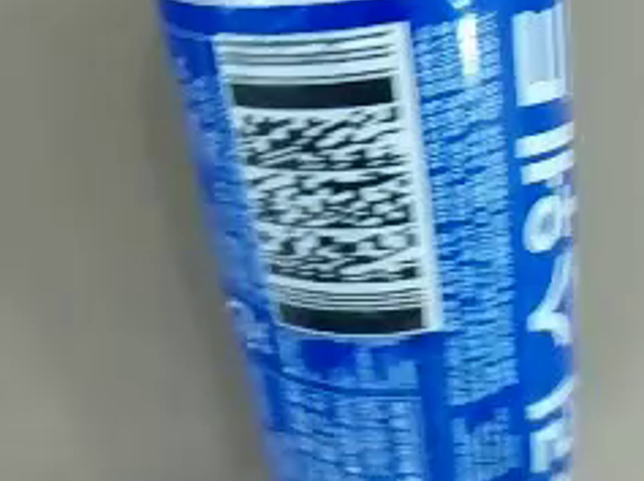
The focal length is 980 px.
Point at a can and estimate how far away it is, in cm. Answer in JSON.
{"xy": [365, 25], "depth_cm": 10.4}
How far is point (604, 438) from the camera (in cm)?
21.1
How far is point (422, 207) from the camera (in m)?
0.116
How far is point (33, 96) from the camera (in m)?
0.158
